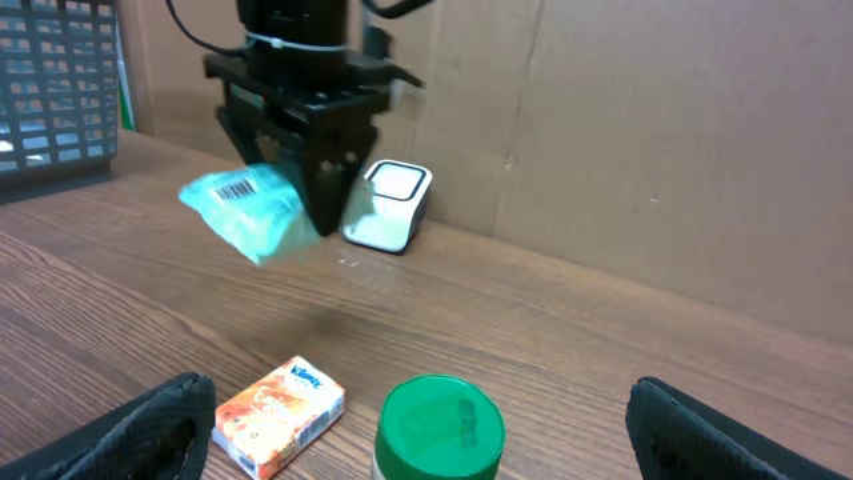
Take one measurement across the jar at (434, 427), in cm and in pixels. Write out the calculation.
Actual span: about 6.3 cm
Endpoints: (379, 427), (503, 427)
Apparent span = 503 - 379 = 124 px
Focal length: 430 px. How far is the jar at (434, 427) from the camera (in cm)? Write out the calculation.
Depth = focal length * actual span / apparent span = 430 * 6.3 / 124 = 21.8 cm
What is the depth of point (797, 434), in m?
0.361
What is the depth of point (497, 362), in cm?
39.6
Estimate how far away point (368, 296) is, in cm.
46.5
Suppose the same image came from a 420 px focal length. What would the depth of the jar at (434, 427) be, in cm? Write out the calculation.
Depth = focal length * actual span / apparent span = 420 * 6.3 / 124 = 21.3 cm
